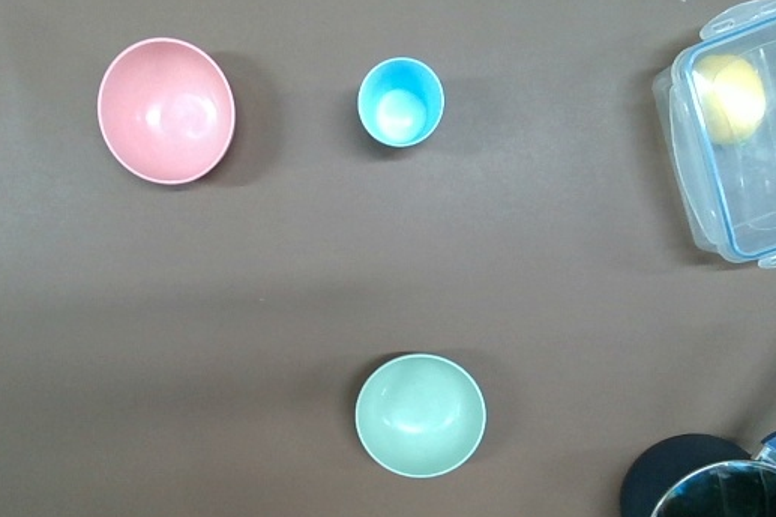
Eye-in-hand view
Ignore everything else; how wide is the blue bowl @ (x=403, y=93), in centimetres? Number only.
8.3
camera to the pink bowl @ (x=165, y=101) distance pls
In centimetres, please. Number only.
60.0
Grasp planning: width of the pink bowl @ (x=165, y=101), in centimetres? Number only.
13.7
